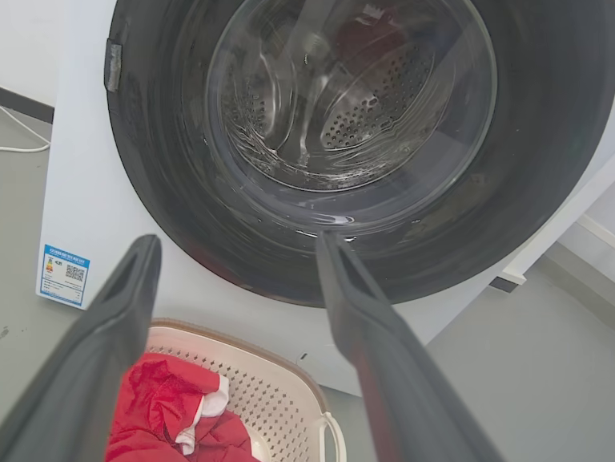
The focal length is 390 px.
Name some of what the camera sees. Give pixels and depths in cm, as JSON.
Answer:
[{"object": "white washing machine", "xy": [91, 181], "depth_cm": 46.6}, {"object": "cream laundry basket", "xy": [307, 398], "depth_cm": 55.5}]

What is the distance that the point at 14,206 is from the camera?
2.408ft

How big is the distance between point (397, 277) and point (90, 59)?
0.43 meters

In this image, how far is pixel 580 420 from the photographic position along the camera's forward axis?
1036 mm

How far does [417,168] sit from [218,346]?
14.09 inches

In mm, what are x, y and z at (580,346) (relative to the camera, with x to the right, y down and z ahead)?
(859, 363, 1337)

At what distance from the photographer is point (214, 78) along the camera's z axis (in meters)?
0.41

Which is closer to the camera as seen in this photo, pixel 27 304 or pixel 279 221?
pixel 279 221

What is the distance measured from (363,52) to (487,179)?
192 millimetres

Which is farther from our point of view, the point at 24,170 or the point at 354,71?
the point at 24,170

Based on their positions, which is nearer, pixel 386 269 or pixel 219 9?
pixel 219 9

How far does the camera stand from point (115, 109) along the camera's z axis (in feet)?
1.26

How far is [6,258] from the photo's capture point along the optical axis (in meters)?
0.64

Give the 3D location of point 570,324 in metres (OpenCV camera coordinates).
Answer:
(0.881, 0.314, 1.426)

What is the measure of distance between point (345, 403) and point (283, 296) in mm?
348

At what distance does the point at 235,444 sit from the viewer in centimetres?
54.4

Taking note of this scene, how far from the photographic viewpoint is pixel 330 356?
0.67 metres

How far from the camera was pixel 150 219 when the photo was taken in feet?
1.64
